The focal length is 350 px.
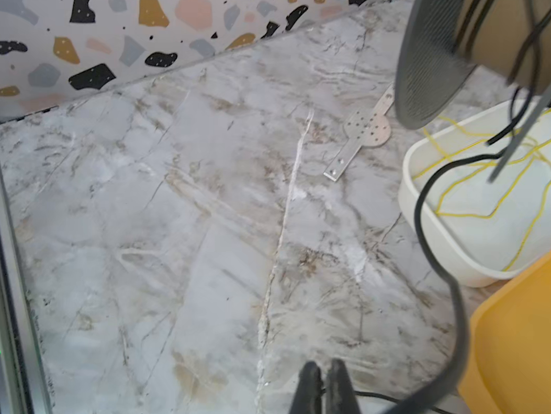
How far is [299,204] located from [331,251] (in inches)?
2.60

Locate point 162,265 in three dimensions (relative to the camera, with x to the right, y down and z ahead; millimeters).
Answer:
(-111, 54, 387)

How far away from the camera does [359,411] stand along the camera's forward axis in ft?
0.253

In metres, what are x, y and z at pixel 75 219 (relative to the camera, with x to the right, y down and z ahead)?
(-0.208, 0.009, 0.413)

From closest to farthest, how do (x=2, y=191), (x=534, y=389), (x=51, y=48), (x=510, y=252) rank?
1. (x=534, y=389)
2. (x=510, y=252)
3. (x=2, y=191)
4. (x=51, y=48)

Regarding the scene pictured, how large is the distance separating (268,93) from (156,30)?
7.71 inches

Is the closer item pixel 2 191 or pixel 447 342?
pixel 447 342

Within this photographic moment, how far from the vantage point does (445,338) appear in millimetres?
344

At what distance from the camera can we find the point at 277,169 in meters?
0.442

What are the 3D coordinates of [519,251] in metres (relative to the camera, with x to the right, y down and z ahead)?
(0.283, 0.048, 0.376)

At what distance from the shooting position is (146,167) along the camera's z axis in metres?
0.445

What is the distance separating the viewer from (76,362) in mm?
347

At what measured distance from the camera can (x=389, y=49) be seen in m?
0.554

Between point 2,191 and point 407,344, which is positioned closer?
point 407,344

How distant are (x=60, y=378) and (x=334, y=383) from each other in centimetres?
33.5

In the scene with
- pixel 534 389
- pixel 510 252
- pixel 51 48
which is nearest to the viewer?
pixel 534 389

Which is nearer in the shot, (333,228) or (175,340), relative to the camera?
(175,340)

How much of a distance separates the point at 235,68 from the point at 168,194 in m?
0.215

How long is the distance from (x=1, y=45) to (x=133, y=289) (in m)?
0.342

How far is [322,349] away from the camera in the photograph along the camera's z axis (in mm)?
343

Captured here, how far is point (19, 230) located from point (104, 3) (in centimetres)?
28.7

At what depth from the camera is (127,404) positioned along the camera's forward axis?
33.0 cm

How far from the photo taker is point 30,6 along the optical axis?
45.4cm
